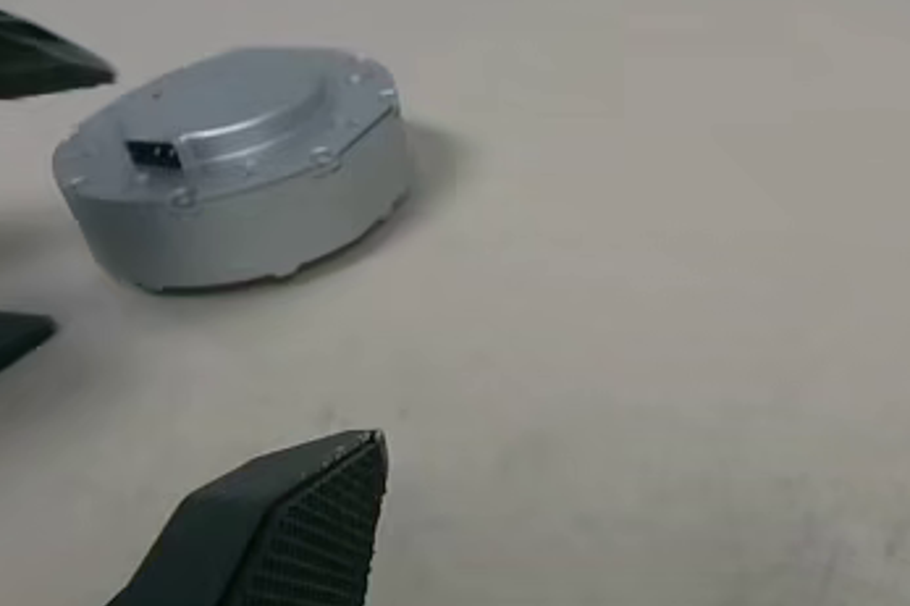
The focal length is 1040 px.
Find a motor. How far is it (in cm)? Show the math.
Pixel: (237, 163)
Opposite edges: (81, 233), (400, 105)
Span in the image = √((400 − 81)² + (233 − 105)²) = 344 px
Actual span ≈ 8.8 cm
Depth = focal length × actual span / span in the image = 1040 × 8.8 / 344 = 26.6 cm
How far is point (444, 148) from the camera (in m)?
0.325
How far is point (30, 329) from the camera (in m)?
0.263
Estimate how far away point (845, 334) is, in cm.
22.4
